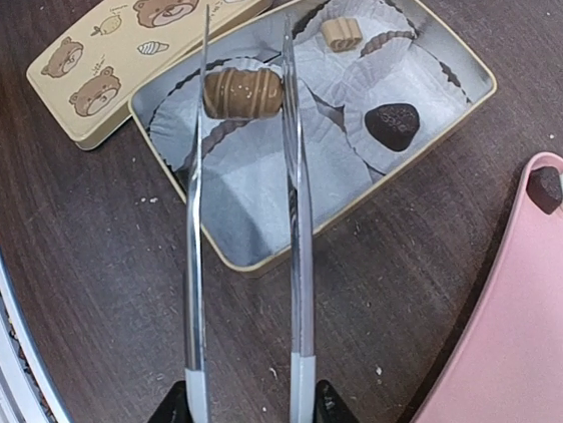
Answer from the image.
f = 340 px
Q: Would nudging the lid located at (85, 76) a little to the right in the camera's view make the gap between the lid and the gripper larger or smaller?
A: smaller
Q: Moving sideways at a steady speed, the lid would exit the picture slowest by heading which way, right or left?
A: right
